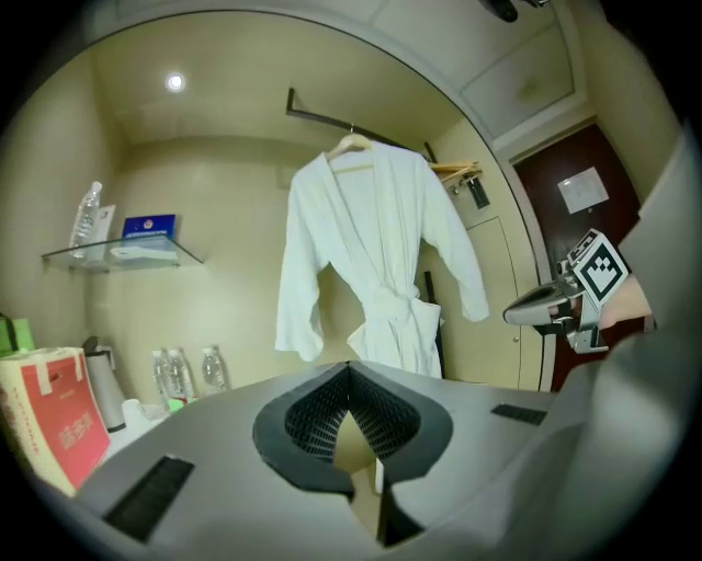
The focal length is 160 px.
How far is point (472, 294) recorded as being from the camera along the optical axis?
388 mm

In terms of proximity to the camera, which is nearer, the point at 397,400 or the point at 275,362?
the point at 397,400

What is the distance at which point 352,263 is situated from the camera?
0.442 meters

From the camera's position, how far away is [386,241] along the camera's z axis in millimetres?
460

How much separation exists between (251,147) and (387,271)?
2.751 feet

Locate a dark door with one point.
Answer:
(561, 229)

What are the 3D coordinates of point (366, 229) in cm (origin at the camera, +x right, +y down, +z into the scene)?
(5.2, -14.1, 45.6)

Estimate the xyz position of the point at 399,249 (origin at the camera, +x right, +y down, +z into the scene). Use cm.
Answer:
(14.4, -8.4, 45.1)

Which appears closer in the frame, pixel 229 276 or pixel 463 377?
pixel 229 276

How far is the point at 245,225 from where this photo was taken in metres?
0.547

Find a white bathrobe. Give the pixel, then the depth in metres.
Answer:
(373,253), 0.453 metres

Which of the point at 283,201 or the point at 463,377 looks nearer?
the point at 283,201

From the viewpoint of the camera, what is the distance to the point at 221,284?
48.1 centimetres

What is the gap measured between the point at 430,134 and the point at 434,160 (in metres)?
0.161

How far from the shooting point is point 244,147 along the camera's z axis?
1.890ft

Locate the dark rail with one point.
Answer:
[326,118]

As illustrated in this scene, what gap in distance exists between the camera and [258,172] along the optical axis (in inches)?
23.46

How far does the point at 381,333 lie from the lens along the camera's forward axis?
16.37 inches

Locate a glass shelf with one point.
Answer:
(120, 253)

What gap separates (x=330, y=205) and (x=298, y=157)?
49.2 cm

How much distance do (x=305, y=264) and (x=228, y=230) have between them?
36.0 cm
